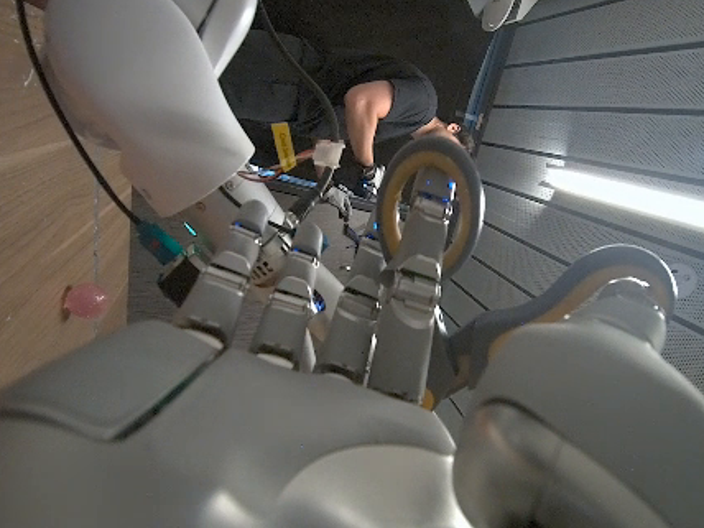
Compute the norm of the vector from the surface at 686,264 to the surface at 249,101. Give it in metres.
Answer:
1.56 metres
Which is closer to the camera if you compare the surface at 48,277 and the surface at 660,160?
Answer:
the surface at 48,277
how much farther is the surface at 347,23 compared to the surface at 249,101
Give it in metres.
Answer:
0.55 metres
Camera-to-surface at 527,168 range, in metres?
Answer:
1.83 metres
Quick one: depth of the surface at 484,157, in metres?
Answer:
2.17 metres
